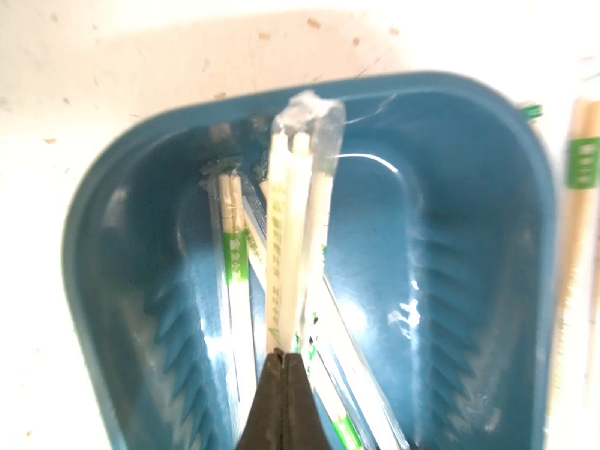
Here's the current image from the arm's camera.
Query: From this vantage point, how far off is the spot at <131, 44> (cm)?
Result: around 11.8 cm
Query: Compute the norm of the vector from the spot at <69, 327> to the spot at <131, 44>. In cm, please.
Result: around 15.0 cm
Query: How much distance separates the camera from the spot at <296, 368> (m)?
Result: around 0.084 m
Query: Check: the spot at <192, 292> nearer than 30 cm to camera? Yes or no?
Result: yes
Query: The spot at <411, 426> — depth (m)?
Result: around 0.177 m
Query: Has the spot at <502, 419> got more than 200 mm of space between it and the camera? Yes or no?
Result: no
